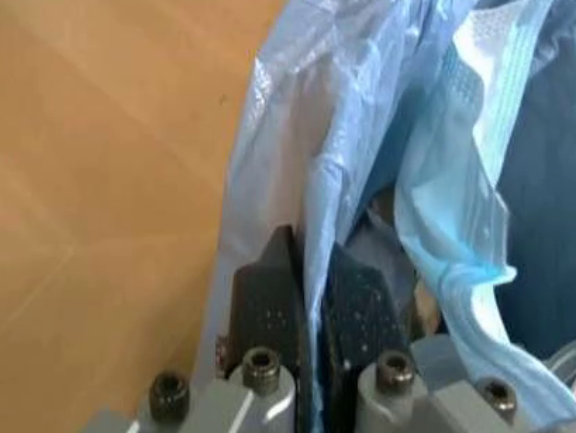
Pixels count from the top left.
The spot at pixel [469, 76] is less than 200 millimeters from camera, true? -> Yep.
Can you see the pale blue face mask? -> Yep.
